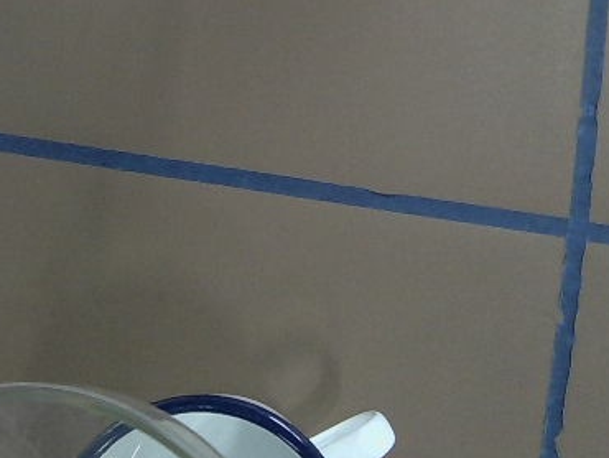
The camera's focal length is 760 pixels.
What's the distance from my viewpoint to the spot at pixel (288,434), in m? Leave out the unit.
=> 0.278
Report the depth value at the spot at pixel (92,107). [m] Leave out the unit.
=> 0.392
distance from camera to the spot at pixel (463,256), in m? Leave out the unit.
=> 0.387
